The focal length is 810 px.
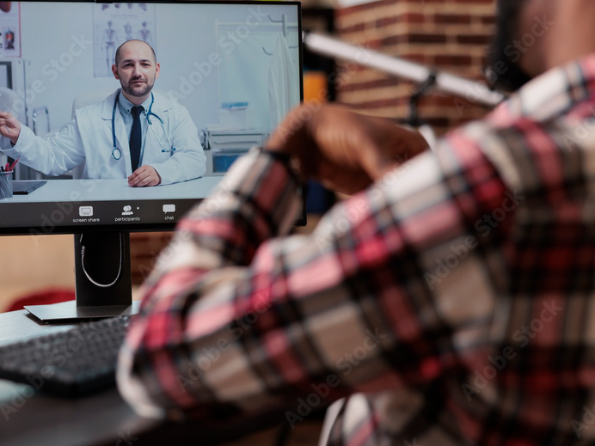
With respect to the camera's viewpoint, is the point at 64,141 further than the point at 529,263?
Yes

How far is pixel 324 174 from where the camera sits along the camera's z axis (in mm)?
760

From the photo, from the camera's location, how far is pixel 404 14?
3.36m

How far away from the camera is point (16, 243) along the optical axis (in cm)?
317

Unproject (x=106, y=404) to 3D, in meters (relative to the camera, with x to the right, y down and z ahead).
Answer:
(-0.17, 0.16, 0.71)

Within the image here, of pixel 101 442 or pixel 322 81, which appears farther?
pixel 322 81

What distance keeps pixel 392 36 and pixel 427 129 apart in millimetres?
741

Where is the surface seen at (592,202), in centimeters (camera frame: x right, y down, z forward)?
(20, -1, 55)

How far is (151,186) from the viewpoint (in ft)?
4.20

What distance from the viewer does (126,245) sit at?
52.8 inches

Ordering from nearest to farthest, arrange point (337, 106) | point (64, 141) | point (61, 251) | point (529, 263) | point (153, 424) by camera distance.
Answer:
point (529, 263), point (153, 424), point (337, 106), point (64, 141), point (61, 251)

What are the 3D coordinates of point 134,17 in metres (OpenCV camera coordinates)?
(-0.26, -0.33, 1.29)

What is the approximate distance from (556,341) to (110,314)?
0.80 metres

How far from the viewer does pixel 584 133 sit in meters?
0.56

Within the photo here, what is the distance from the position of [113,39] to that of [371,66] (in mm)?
1939

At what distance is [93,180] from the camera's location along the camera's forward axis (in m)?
1.26

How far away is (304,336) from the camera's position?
1.83 feet

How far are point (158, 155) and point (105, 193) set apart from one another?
104mm

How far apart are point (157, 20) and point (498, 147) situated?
2.92ft

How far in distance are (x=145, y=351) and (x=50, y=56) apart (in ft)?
2.62

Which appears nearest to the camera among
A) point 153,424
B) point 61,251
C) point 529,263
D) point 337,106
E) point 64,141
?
point 529,263

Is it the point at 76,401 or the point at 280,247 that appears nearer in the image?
the point at 280,247

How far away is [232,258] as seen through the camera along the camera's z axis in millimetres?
659
